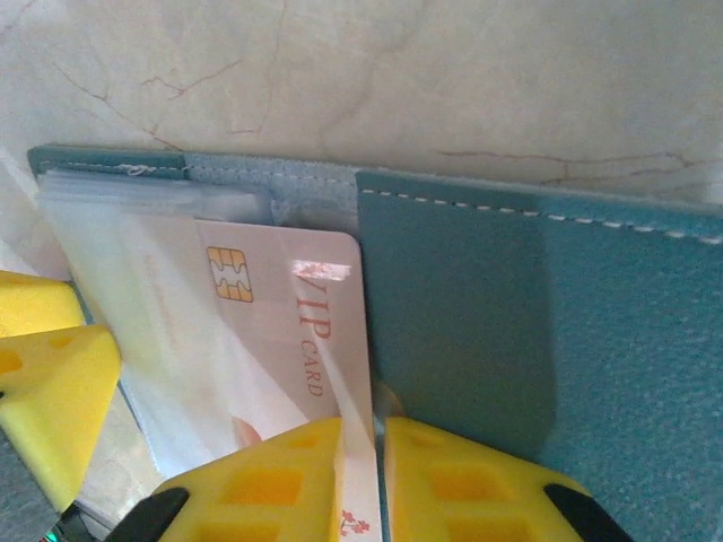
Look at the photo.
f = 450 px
Taking depth into account, what's the distance between point (680, 471) and point (109, 448)?
A. 213 millimeters
B. 109 millimeters
Answer: A
Now find how far point (69, 37) is from point (432, 238).
A. 42 millimeters
B. 188 millimeters
C. 20 millimeters
D. 89 millimeters
Answer: D
Depth estimate for point (50, 426), please.
A. 140 millimeters
B. 93 millimeters
C. 62 millimeters
Answer: B
Along the viewing direction, how far away is point (189, 407)?
A. 67 millimeters
B. 120 millimeters
Answer: B
I'm trying to tell which is farther from the camera, point (175, 230) or point (109, 448).
A. point (109, 448)
B. point (175, 230)
Answer: A
